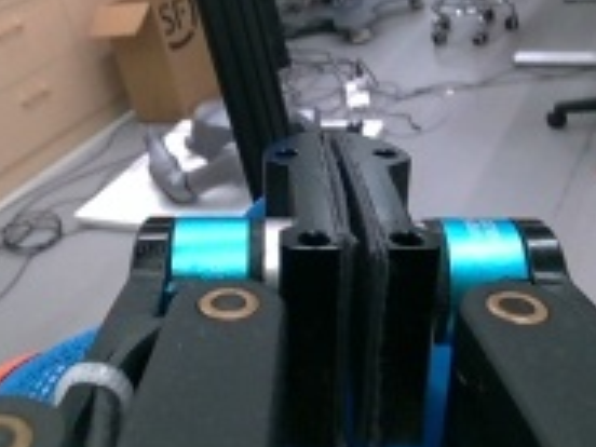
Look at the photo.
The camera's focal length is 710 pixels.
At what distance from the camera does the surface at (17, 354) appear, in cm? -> Maybe 182.3 cm.
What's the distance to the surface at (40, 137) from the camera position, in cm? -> It's 273.8 cm away.
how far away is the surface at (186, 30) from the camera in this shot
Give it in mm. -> About 2747 mm from the camera.
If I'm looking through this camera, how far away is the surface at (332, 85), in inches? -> Close to 112.0 in.
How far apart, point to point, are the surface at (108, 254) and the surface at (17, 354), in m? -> About 0.429 m, straight-line.
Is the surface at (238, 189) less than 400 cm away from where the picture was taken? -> Yes
